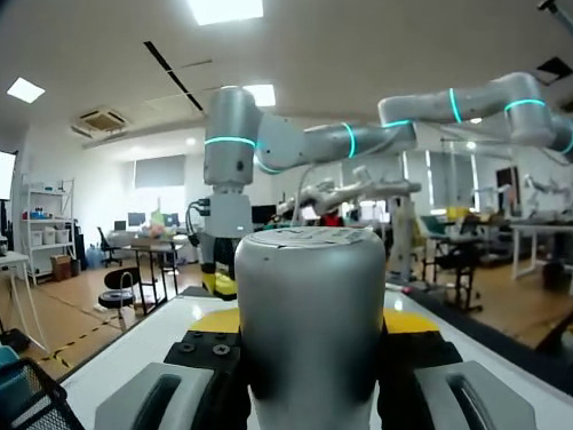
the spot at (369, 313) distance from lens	7.0 cm
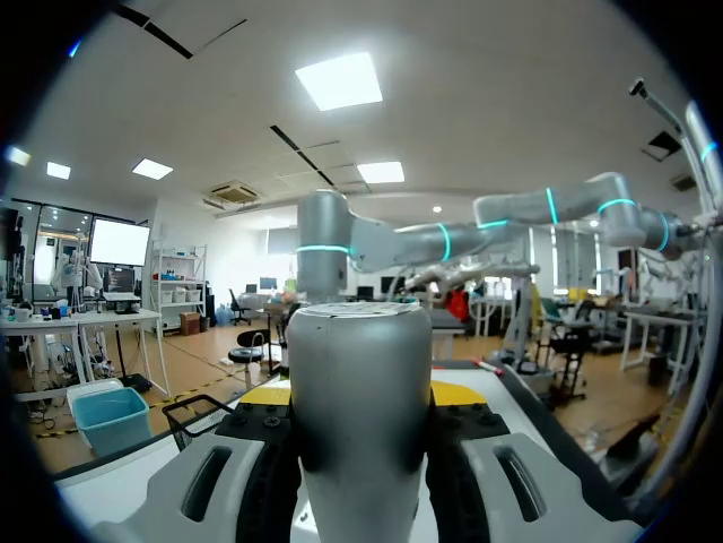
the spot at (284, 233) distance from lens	531.4 cm
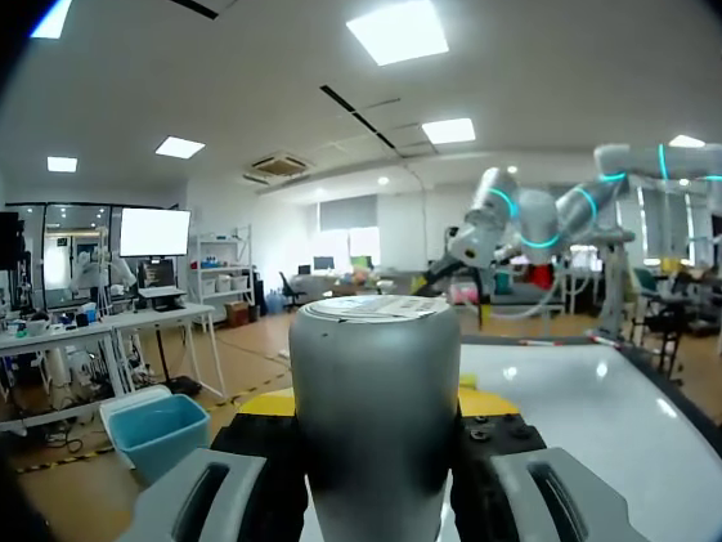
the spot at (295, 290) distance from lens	554.0 cm
